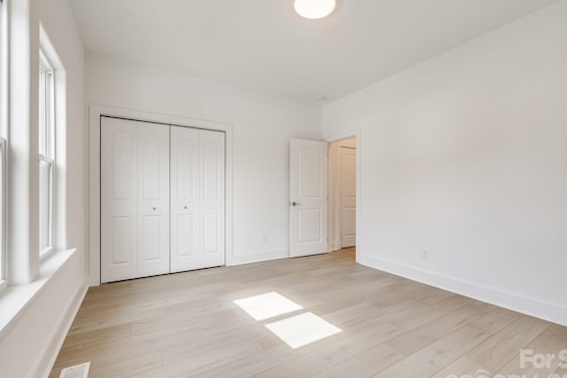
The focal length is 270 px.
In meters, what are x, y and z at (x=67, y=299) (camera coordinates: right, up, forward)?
(-1.77, -0.91, 2.35)

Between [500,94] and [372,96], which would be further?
[372,96]

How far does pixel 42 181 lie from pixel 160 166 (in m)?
1.53

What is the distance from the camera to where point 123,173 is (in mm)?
3458

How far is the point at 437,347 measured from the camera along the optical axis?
1.84 meters

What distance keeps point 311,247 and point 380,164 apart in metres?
1.85

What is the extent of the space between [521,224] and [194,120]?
12.8 feet

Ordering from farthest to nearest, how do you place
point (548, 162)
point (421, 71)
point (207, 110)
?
1. point (207, 110)
2. point (421, 71)
3. point (548, 162)

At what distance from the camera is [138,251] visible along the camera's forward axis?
353cm

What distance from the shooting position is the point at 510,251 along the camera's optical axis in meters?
2.45

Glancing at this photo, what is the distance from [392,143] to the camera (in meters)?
3.66

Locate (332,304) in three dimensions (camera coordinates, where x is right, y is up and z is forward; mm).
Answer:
(486, -1118, 2615)

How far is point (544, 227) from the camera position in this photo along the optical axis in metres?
2.24

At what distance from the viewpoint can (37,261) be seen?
1.63 metres

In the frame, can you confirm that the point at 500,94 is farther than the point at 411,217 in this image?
No

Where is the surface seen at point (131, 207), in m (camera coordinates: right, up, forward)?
(-1.87, -0.23, 3.50)

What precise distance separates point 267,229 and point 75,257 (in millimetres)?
2422

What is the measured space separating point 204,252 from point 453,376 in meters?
3.20

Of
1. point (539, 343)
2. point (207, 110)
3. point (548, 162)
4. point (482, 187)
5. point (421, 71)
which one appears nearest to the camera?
point (539, 343)

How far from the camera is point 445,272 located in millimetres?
2971

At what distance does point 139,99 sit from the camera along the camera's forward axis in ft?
11.6

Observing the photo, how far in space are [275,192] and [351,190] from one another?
191cm

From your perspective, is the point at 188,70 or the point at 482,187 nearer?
the point at 482,187
